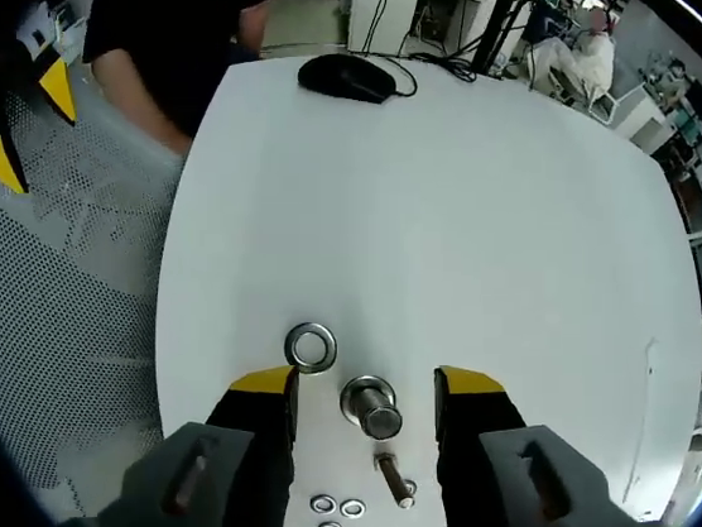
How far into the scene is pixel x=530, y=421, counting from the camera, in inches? about 6.5 inches
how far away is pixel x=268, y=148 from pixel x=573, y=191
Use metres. about 0.372 metres
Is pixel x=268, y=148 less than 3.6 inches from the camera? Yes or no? no
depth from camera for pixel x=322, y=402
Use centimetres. about 16.8 centimetres
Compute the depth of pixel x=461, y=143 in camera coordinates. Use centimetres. about 25.0 centimetres
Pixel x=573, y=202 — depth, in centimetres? about 24.3 centimetres
